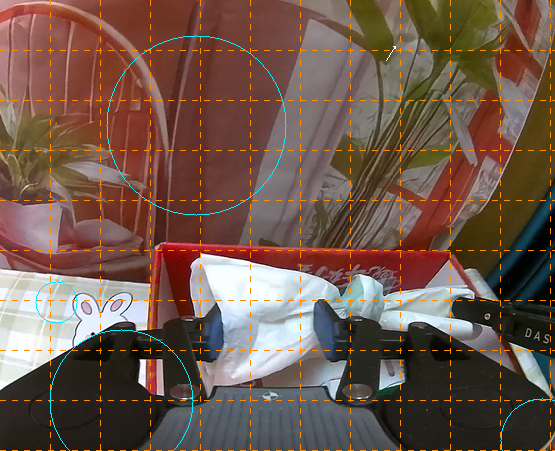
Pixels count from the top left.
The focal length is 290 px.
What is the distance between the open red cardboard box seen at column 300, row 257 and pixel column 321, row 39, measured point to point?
About 8.5 inches
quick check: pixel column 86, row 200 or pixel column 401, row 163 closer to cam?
Pixel column 86, row 200
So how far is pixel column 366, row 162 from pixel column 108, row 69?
About 13.0 inches
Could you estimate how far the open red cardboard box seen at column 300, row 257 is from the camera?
About 9.1 inches
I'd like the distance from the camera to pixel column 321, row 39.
About 9.8 inches
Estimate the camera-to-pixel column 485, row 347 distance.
About 8.4 inches
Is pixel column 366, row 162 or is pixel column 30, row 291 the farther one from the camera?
Pixel column 366, row 162
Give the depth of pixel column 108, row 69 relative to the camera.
About 8.6 inches
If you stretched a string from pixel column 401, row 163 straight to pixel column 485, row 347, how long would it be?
About 10.6 inches
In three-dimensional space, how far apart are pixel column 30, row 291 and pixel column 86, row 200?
About 5.3 inches
